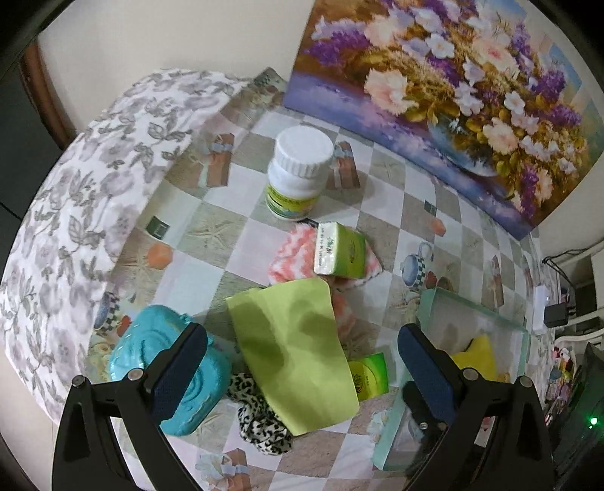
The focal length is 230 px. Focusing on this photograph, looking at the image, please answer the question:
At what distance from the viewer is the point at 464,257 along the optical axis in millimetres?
302

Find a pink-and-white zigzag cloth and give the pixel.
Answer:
[293, 251]

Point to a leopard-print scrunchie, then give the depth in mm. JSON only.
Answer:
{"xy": [260, 419], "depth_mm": 157}

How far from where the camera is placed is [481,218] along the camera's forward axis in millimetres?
345

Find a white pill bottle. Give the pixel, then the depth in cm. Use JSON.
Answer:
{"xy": [298, 178], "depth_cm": 19.1}

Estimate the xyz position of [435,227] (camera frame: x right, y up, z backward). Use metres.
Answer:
(0.203, 0.048, -0.306)

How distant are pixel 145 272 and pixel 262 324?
14.2 centimetres

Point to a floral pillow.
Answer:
(86,203)

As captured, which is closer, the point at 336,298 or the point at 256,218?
the point at 336,298

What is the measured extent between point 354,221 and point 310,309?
14.5 centimetres

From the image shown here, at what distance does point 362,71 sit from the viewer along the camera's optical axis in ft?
0.811

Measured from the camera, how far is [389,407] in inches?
8.62

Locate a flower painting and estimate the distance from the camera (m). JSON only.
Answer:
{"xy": [452, 98], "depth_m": 0.227}

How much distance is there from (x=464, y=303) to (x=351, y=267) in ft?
0.619

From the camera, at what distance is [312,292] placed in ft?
0.624

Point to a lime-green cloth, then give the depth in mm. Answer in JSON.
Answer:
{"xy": [295, 351], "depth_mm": 185}

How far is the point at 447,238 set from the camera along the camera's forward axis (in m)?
0.306

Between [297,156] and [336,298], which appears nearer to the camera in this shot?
[297,156]

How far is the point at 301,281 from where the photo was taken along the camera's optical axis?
196 millimetres

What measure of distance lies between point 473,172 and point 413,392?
37.0cm

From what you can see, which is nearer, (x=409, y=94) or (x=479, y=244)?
(x=409, y=94)

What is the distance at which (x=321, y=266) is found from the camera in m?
0.203

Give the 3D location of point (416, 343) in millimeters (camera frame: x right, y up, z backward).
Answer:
(51, -37, -88)
